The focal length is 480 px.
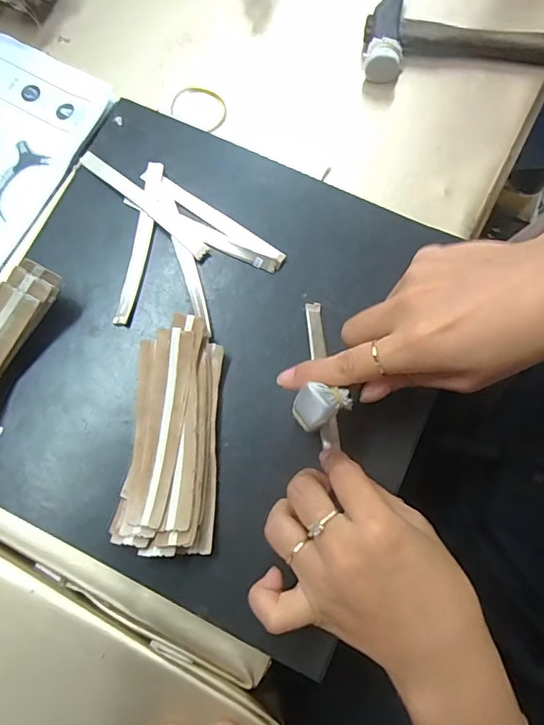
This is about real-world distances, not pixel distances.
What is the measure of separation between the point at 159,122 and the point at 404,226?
0.202m

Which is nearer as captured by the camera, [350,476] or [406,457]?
[350,476]

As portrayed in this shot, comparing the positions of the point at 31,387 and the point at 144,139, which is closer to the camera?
the point at 31,387

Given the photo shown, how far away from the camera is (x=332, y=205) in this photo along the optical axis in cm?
35.2

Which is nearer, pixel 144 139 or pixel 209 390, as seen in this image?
pixel 209 390

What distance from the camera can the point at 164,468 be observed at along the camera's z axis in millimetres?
297

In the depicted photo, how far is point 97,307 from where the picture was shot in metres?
0.337

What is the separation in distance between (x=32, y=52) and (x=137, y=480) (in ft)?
1.210

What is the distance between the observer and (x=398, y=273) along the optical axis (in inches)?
13.49

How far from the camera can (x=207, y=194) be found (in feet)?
1.158

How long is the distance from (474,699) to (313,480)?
0.123 metres

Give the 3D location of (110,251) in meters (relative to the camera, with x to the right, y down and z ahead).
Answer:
(-0.116, -0.080, 0.344)

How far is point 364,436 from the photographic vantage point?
31.4cm

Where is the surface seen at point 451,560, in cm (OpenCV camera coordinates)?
(9.4, 10.4, 25.1)

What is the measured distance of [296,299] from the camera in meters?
0.336

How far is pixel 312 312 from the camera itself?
1.077 ft

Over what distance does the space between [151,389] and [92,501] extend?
0.260 ft

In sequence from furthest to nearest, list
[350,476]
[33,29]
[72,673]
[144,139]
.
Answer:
[33,29] > [144,139] > [72,673] > [350,476]

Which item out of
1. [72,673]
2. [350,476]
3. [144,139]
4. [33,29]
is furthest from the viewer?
[33,29]

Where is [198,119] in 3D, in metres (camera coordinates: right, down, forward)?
(-0.059, -0.195, 0.386)

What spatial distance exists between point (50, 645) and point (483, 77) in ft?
1.753

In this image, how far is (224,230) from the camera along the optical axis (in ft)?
1.133

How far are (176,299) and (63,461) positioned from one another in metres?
0.130
